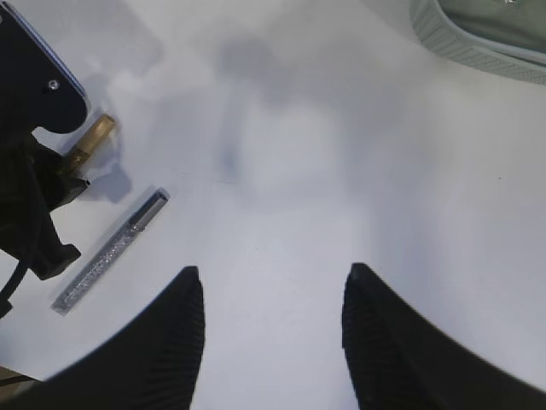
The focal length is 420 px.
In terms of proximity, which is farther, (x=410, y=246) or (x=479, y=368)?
(x=410, y=246)

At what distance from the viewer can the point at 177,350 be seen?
0.091 m

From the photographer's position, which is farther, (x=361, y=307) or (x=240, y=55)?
(x=240, y=55)

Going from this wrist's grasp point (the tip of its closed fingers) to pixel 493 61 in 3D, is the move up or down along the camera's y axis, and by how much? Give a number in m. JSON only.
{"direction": "up", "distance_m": 0.103}

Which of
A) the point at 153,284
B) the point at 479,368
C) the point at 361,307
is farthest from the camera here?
the point at 153,284

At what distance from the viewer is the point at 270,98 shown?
0.328 meters

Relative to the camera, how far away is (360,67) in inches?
12.66

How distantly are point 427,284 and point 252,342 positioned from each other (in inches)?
5.83

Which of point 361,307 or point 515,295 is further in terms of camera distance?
point 515,295

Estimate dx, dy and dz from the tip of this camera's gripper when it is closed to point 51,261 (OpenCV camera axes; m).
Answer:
(-0.139, 0.020, 0.144)

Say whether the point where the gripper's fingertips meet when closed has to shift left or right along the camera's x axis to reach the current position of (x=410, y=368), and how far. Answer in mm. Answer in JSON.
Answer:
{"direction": "right", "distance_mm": 24}

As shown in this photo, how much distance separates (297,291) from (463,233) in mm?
138

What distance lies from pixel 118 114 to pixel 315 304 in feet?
0.721

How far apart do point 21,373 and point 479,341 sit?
0.382m

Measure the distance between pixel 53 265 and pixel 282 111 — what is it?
0.631 feet

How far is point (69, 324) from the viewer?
35.5 cm

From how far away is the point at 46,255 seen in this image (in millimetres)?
262

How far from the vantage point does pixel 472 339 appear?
1.090 feet

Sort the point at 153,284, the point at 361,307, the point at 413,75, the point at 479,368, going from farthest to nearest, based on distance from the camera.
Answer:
the point at 153,284, the point at 413,75, the point at 361,307, the point at 479,368

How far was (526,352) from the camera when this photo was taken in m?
0.330

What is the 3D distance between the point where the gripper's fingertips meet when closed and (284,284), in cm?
22.4

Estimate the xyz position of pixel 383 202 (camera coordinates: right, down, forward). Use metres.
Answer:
(0.085, 0.011, 0.328)

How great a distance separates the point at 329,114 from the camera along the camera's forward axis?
0.326 meters

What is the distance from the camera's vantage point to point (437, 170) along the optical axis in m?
0.324

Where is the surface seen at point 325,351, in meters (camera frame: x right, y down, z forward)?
(0.041, 0.132, 0.341)

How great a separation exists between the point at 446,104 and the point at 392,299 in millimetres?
262

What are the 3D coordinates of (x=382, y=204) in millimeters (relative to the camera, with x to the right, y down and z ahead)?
(84, 13, 329)
